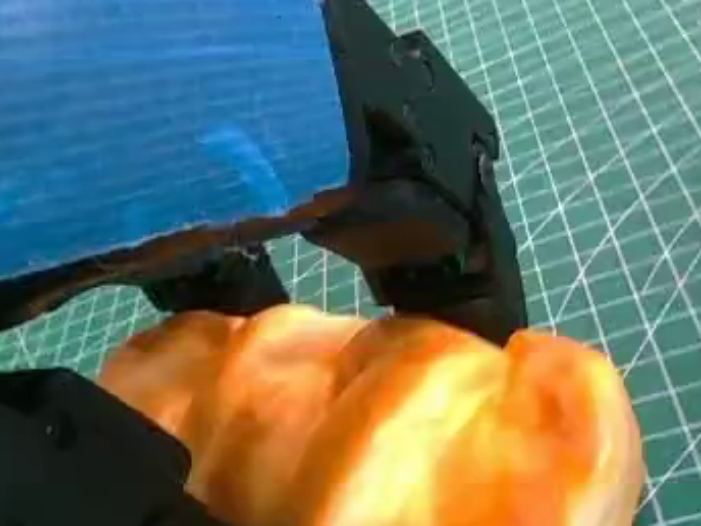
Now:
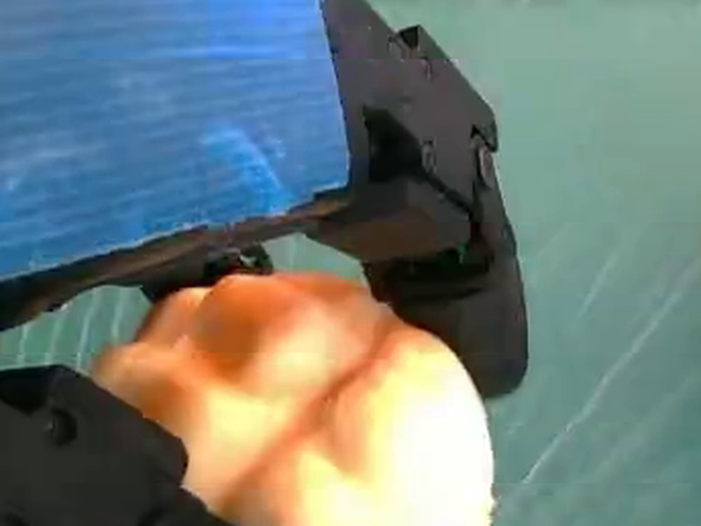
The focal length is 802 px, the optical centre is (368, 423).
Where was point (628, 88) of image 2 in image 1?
[616, 12]
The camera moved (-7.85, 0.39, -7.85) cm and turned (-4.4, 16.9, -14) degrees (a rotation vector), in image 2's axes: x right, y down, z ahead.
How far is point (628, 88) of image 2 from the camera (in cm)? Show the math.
Same point in image 1: (616, 12)
Lens distortion: small
Without the rotation = (616, 12) rotated by (4.4, -16.9, 14) degrees = (475, 4)
Disparity in x = 475 - 628 = -153 px
Pixels from centre = 475 - 368 = 107 px
Depth = (focal length * move right - pixels from centre * move ahead) / disparity = (802 * (-7.85) - 107 * (-7.85)) / (-153) = (-6295.7 - (-839.95)) / (-153) = -5455.75 / (-153) = 35.7 cm
